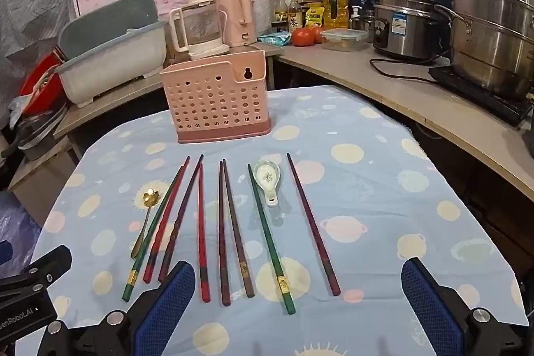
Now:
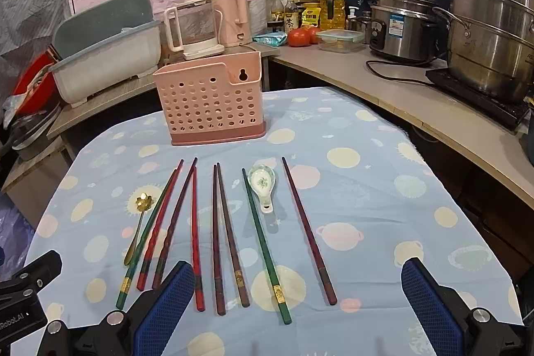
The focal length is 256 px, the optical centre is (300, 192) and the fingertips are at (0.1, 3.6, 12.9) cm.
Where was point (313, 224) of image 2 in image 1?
[317, 217]
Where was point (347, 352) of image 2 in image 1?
[351, 344]
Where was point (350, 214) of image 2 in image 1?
[354, 207]
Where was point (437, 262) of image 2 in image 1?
[440, 255]
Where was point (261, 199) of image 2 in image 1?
[266, 193]
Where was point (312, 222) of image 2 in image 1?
[316, 215]
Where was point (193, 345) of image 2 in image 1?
[198, 334]
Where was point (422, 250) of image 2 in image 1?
[425, 243]
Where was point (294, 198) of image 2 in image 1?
[298, 192]
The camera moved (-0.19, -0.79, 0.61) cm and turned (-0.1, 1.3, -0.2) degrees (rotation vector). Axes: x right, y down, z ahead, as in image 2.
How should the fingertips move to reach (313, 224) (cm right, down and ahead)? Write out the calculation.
Match in image 1: (317, 217)
Lens distortion: small
With the camera's turn undone = (317, 217) rotated by (0.1, -1.3, 0.2) degrees = (311, 217)
Disparity in y = 217 - 224 = -7 px, too small to triangulate
Estimated depth ≈ 30.2 cm
Right of the camera = (x - centre x) · depth / focal length = (313 - 300) · 30.2 / 256 = 1.5 cm
Down from the camera = (y - centre y) · depth / focal length = (224 - 192) · 30.2 / 256 = 3.8 cm
Offset = (right, down, depth) - fingertips = (1.5, 3.8, 30.2) - (0.1, 3.6, 12.9) = (1.4, 0.2, 17.3) cm
Between the fingers? no
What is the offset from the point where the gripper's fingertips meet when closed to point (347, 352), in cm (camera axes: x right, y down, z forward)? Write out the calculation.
Match in image 1: (351, 344)
Lens distortion: too large to triangulate
Estimated depth ≈ 19.1 cm
Right of the camera ≈ 4.2 cm
Down from the camera ≈ 14.1 cm
Offset = (right, down, depth) - fingertips = (4.2, 14.1, 19.1) - (0.1, 3.6, 12.9) = (4.1, 10.5, 6.2) cm
Between the fingers? no
